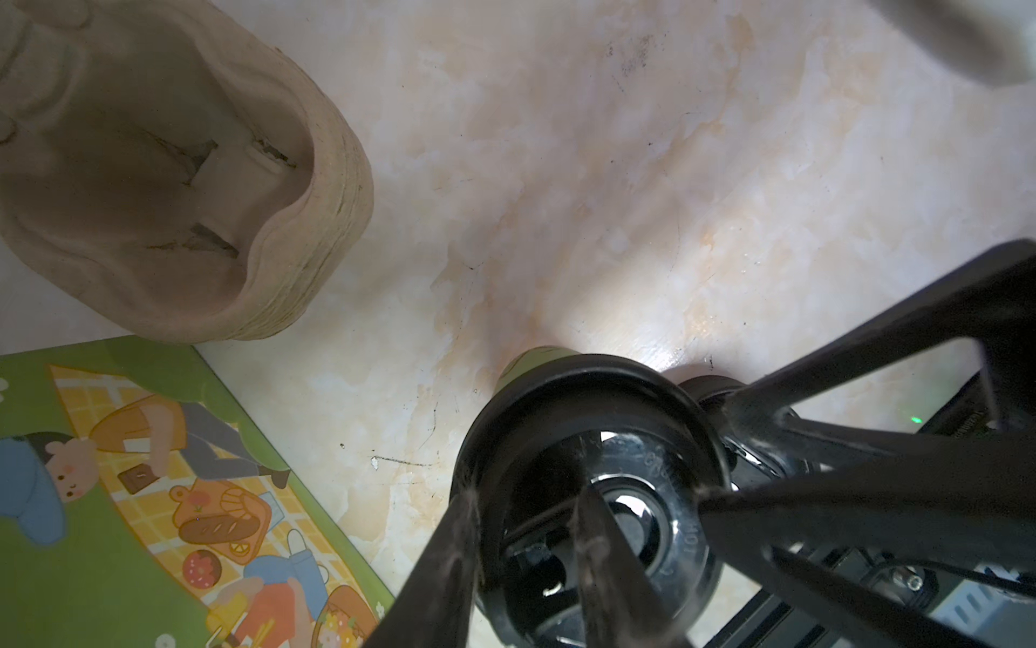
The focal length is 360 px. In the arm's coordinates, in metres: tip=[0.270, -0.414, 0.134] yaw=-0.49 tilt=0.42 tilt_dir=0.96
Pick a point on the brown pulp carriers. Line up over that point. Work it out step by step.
Brown pulp carriers: pixel (168, 168)
Going straight down, the gripper lands at: (520, 518)
Offset right in the picture ≈ -0.149 m
Offset up in the picture ≈ 0.105 m
Picture right, in the arm's axes = (cos(yaw), sin(yaw)) = (cos(-0.49), sin(-0.49)) = (0.882, -0.471)
Picture up, in the arm's axes = (-sin(yaw), cos(yaw)) = (0.471, 0.882)
Move = offset right × picture right + offset up × picture up = -0.149 × (0.882, -0.471) + 0.105 × (0.471, 0.882) = (-0.082, 0.163) m
New position = tip + move = (0.270, -0.414) + (-0.082, 0.163) = (0.188, -0.251) m
Length of the move = √((-0.082)² + 0.163²) = 0.182 m
Already lined up (within 0.02 m)? 0.182 ≥ 0.02, so no
